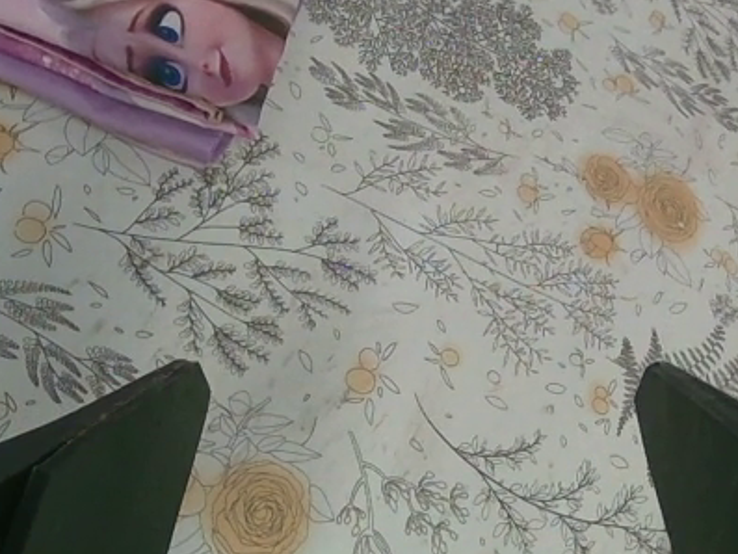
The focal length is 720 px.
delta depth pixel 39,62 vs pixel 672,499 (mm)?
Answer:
159 mm
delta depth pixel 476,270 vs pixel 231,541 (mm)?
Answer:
68 mm
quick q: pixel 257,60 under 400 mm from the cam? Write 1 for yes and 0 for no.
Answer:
1
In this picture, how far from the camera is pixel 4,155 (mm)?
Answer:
287 mm
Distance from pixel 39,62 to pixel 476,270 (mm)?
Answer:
196 mm
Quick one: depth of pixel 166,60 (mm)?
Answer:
285 mm
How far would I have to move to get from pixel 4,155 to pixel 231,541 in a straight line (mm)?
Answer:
169 mm
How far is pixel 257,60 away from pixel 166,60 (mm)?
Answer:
38 mm
